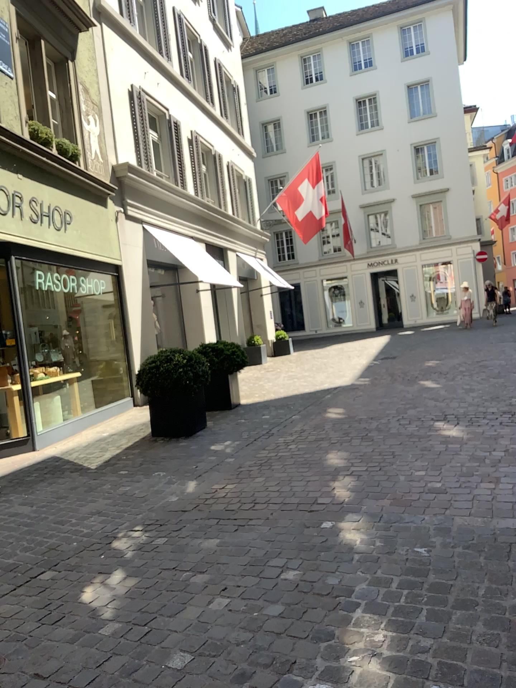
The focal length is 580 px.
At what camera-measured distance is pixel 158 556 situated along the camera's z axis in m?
3.23

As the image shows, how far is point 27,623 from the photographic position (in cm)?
267

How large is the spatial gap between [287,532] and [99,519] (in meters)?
1.44

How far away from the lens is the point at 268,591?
263cm

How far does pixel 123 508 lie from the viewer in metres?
4.18

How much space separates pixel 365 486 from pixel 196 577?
5.03 ft

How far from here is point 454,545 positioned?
2885 mm

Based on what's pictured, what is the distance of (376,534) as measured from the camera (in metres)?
3.12

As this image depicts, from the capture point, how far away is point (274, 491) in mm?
4141

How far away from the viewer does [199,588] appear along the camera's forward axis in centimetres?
275

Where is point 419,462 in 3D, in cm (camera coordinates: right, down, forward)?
(122, 92, 439)

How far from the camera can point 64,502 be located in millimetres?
4410

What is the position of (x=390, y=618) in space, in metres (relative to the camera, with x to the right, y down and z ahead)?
(0.52, 1.10, 2.29)

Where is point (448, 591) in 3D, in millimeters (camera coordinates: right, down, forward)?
(807, 1060, 2449)

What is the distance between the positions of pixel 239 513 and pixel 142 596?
3.64ft
